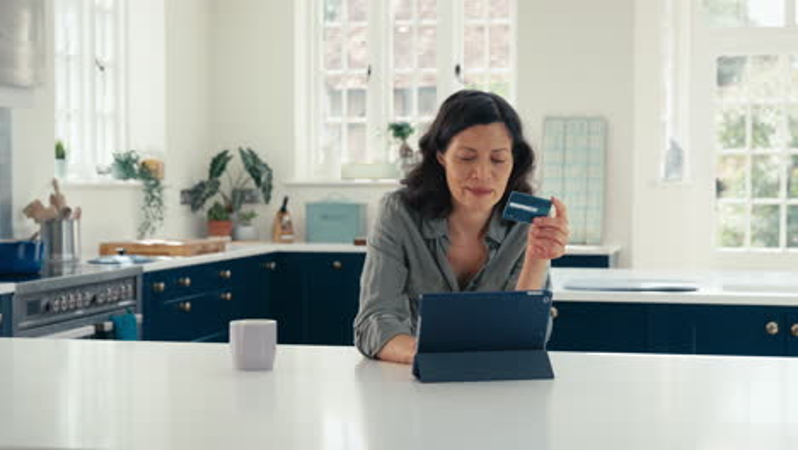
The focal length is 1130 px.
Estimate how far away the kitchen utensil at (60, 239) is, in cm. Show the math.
Endpoints: (60, 219), (60, 262)
Real size ≈ 18.4 cm
Size in the image = 262 - 219 = 43 px
Depth = focal length * real size / size in the image = 1130 * 18.4 / 43 = 483.5 cm
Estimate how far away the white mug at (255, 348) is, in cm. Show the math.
Endpoints: (253, 319), (253, 371)
Real size ≈ 9.5 cm
Size in the image = 371 - 319 = 52 px
Depth = focal length * real size / size in the image = 1130 * 9.5 / 52 = 206.4 cm
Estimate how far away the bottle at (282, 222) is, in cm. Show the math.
Endpoints: (285, 195), (286, 242)
Real size ≈ 28.8 cm
Size in the image = sqrt((286 - 285)^2 + (242 - 195)^2) = 47 px
Depth = focal length * real size / size in the image = 1130 * 28.8 / 47 = 692.4 cm
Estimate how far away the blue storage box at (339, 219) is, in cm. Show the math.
Endpoints: (304, 222), (366, 222)
Real size ≈ 37.6 cm
Size in the image = 366 - 304 = 62 px
Depth = focal length * real size / size in the image = 1130 * 37.6 / 62 = 685.3 cm
